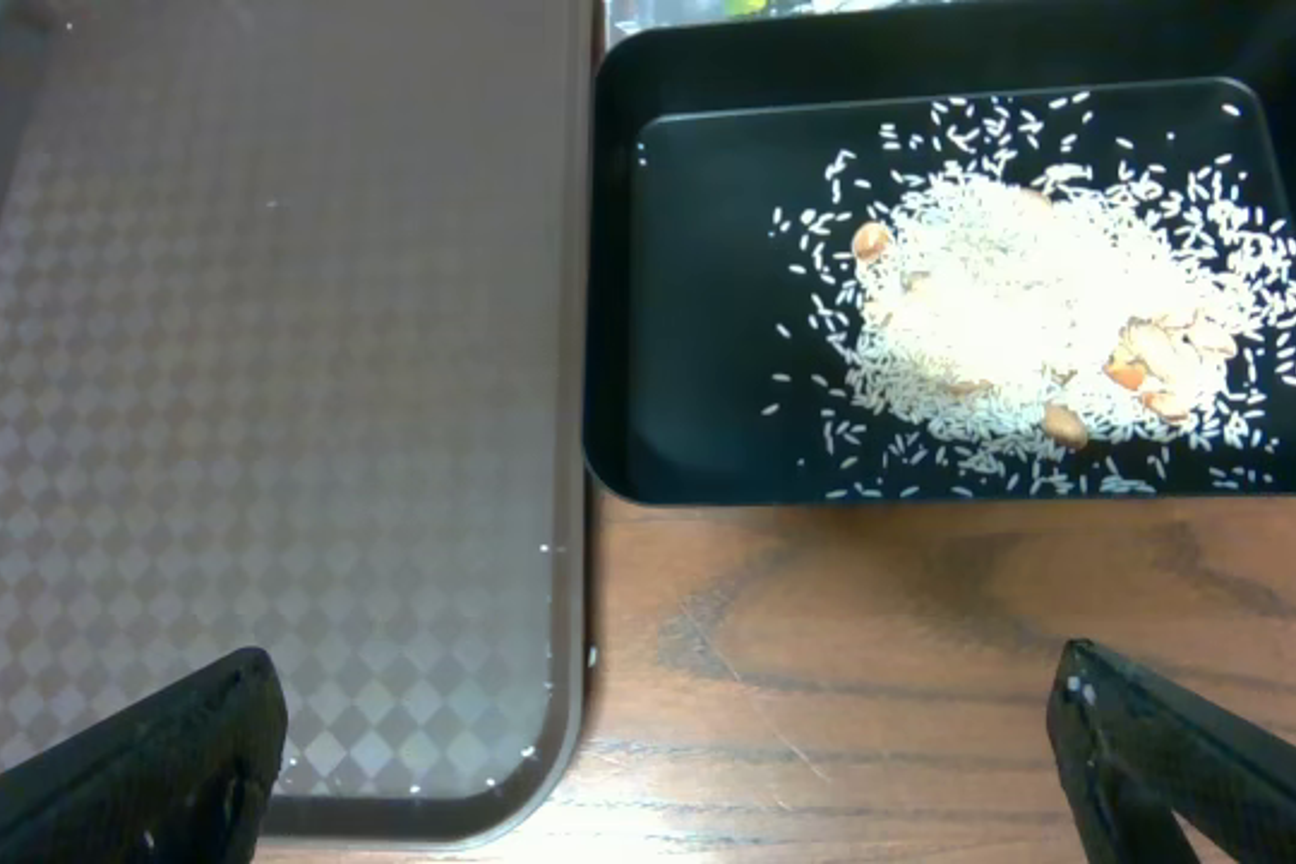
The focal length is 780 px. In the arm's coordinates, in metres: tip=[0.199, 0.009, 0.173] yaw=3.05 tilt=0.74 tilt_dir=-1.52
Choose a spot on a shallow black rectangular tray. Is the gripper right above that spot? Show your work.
Shallow black rectangular tray: at (730, 99)
Spot straight below the gripper: (720, 689)
Gap right in the picture ≈ 0.010 m
Gap up in the picture ≈ 0.234 m
Picture right, in the arm's axes = (cos(yaw), sin(yaw)) = (cos(3.05), sin(3.05)) = (-0.996, 0.091)
Picture up, in the arm's axes = (-sin(yaw), cos(yaw)) = (-0.091, -0.996)
Move = gap right × picture right + gap up × picture up = 0.010 × (-0.996, 0.091) + 0.234 × (-0.091, -0.996) = (-0.031, -0.232) m
Goal = tip + move = (0.199, 0.009) + (-0.031, -0.232) = (0.168, -0.223) m
Distance to move = √((-0.031)² + (-0.232)²) = 0.234 m
Lined up (within 0.02 m)? 0.234 ≥ 0.02, so no
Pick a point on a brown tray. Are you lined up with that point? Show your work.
Brown tray: at (238, 375)
Spot straight below the gripper: (720, 689)
Gap right in the picture ≈ -0.199 m
Gap up in the picture ≈ 0.122 m
Picture right, in the arm's axes = (cos(yaw), sin(yaw)) = (cos(3.05), sin(3.05)) = (-0.996, 0.091)
Picture up, in the arm's axes = (-sin(yaw), cos(yaw)) = (-0.091, -0.996)
Move = gap right × picture right + gap up × picture up = -0.199 × (-0.996, 0.091) + 0.122 × (-0.091, -0.996) = (0.187, -0.140) m
Goal = tip + move = (0.199, 0.009) + (0.187, -0.140) = (0.386, -0.131) m
Distance to move = √(0.187² + (-0.140)²) = 0.234 m
Lined up (within 0.02 m)? 0.234 ≥ 0.02, so no
